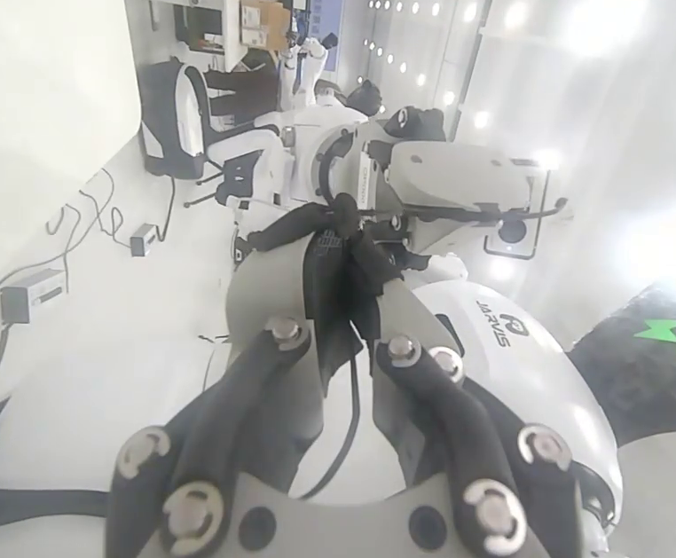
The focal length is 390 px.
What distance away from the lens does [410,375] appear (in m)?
0.09

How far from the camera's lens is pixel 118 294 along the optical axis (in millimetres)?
2312

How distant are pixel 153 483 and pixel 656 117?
4774 mm

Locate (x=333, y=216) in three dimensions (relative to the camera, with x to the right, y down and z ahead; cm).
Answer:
(-0.1, -2.2, 13.1)

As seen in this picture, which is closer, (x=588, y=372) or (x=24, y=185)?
(x=24, y=185)

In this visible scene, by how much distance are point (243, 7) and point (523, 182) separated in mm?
2436

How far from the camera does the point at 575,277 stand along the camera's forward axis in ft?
13.46

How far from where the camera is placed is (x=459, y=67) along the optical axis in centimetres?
556.6

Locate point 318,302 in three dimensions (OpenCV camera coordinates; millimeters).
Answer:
(-5, 6, 111)

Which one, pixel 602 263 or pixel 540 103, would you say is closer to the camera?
pixel 602 263

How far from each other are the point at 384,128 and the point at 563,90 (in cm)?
510.0

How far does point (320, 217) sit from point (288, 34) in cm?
261.2

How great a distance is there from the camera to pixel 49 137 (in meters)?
0.49

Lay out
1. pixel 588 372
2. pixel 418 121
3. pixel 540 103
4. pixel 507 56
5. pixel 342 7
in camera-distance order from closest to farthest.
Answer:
pixel 418 121 < pixel 588 372 < pixel 540 103 < pixel 507 56 < pixel 342 7

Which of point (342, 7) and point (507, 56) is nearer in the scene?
point (507, 56)

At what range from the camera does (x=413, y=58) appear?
6303 mm

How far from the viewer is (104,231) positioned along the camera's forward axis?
206.6 cm

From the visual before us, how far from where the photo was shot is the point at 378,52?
6.47m

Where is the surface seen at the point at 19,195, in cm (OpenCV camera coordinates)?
(-35.4, -9.7, 45.2)

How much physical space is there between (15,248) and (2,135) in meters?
0.12

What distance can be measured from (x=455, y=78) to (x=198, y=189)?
4.26 metres

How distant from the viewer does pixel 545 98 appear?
4.34m

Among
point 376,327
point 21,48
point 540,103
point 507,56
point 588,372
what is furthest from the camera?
point 507,56
